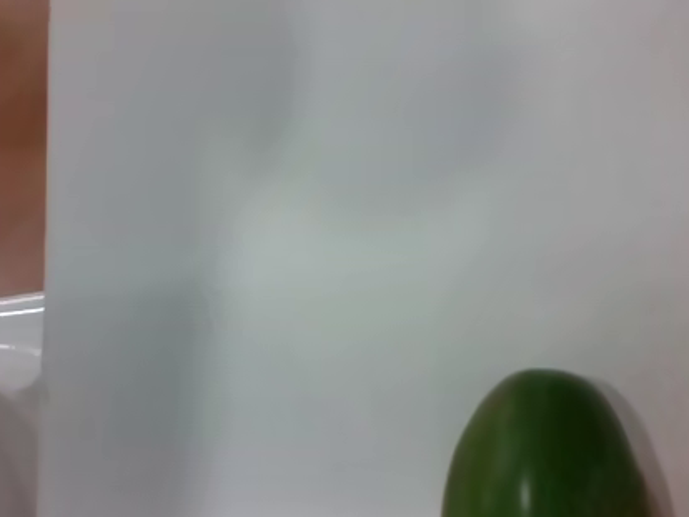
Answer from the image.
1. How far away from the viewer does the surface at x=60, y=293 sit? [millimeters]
262
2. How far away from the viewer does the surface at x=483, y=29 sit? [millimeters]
256
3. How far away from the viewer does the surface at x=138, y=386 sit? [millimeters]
249
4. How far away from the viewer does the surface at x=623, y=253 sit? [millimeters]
232
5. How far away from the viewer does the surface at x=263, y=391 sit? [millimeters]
242
